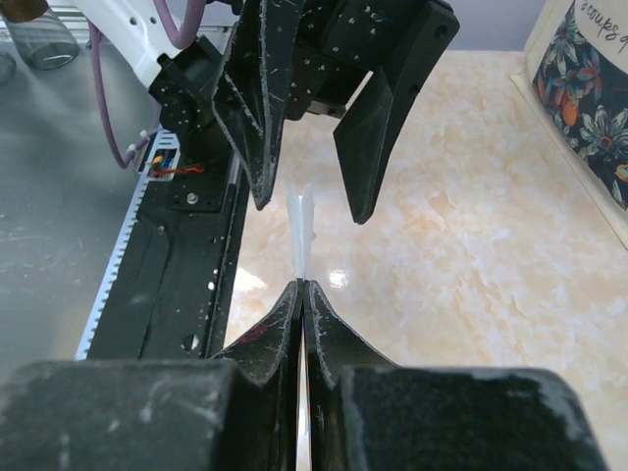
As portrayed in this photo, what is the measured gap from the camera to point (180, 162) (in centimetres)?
51.1

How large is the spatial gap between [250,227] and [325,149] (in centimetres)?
15.6

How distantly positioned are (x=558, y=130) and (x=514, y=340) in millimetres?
304

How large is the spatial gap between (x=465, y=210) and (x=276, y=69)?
0.361m

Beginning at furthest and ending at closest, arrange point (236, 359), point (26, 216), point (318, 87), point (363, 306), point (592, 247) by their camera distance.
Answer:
point (26, 216) → point (592, 247) → point (363, 306) → point (318, 87) → point (236, 359)

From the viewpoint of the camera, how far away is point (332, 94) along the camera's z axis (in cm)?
24.9

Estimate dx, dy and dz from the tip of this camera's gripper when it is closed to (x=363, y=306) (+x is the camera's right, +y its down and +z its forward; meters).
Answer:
(0.057, 0.052, 0.263)

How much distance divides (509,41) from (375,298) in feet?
1.869

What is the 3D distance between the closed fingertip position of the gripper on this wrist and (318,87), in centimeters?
14.2

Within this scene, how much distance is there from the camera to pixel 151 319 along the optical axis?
0.404 meters

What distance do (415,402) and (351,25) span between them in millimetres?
215

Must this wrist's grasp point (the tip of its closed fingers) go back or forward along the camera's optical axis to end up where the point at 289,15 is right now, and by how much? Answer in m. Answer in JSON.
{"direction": "forward", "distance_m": 0.026}

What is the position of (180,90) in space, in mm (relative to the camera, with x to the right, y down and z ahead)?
(-139, -153, 396)

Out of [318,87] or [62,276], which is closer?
[318,87]

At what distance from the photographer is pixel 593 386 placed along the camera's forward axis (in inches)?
14.30

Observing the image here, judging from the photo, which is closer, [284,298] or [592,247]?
[284,298]

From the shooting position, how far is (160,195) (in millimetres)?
491

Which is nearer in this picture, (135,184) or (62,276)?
(62,276)

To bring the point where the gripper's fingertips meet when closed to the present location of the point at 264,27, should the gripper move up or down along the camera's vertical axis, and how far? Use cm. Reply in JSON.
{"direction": "up", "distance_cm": 11.6}

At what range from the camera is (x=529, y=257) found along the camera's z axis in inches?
17.21

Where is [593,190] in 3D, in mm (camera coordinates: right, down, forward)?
(352, -60, 479)

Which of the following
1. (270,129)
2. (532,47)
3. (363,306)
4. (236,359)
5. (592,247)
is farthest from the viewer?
(532,47)

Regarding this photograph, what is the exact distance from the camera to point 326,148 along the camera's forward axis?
0.533 meters

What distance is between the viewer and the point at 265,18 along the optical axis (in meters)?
0.171

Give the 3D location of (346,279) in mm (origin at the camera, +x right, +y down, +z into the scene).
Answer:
(37, 45, 429)

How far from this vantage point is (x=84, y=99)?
0.595 meters

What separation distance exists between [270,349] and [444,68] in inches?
25.81
